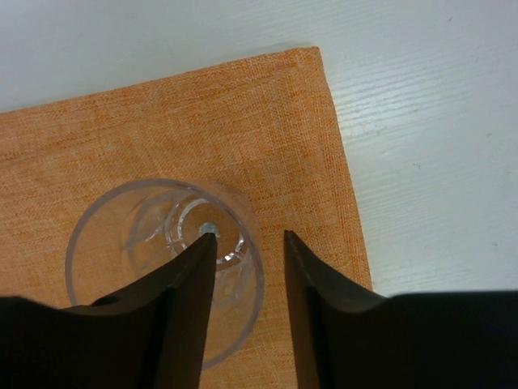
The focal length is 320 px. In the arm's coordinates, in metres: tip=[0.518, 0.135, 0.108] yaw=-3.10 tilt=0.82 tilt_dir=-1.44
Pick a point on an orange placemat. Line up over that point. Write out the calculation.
Orange placemat: pixel (248, 125)
Where the gripper would land: (261, 221)
Error right in the image ≈ -0.006 m
Error up in the image ≈ 0.061 m
Image right, in the arm's axes = (cos(yaw), sin(yaw)) = (cos(-3.10), sin(-3.10)) = (-0.999, -0.042)
Image up, in the arm's axes = (-sin(yaw), cos(yaw)) = (0.042, -0.999)
Move = error right × image right + error up × image up = -0.006 × (-0.999, -0.042) + 0.061 × (0.042, -0.999) = (0.009, -0.061) m
Target = tip + move = (0.518, 0.135) + (0.009, -0.061) = (0.527, 0.074) m
Distance to move = √(0.009² + (-0.061)²) = 0.062 m
Already lined up (within 0.02 m)? 0.062 ≥ 0.02, so no
